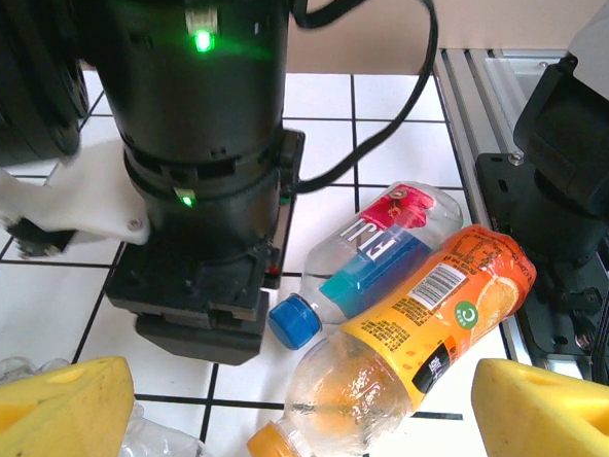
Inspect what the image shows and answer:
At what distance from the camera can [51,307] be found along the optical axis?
30.5 cm

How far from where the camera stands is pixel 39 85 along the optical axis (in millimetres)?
96

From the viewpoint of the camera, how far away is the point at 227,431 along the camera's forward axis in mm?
251

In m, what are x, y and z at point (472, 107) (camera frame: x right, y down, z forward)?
(0.188, -0.135, 0.458)

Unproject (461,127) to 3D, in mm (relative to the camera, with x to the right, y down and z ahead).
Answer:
(167, -108, 436)

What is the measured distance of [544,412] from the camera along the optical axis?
0.068 meters

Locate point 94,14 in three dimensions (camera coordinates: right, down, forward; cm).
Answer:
(-4.8, -4.9, 9.2)

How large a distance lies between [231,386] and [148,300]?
0.136 meters

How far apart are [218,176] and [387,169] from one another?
0.288 metres

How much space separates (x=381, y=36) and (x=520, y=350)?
419mm

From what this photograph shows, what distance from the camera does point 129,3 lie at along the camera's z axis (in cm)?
8.6

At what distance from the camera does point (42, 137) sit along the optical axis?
10.0 cm

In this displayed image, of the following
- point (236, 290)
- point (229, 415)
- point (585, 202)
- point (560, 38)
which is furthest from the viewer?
point (560, 38)

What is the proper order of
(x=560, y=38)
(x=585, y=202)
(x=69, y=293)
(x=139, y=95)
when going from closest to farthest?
(x=139, y=95) < (x=585, y=202) < (x=69, y=293) < (x=560, y=38)

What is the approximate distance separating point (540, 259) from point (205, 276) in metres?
0.264

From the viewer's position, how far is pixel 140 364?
27.7cm

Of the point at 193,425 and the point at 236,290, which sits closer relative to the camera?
the point at 236,290

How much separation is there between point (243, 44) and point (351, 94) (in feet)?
1.302

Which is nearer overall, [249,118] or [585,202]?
[249,118]

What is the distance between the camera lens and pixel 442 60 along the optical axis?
52.8cm

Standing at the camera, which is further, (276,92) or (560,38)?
(560,38)

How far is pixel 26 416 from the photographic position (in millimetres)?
65

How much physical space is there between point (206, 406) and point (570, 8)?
1.924ft
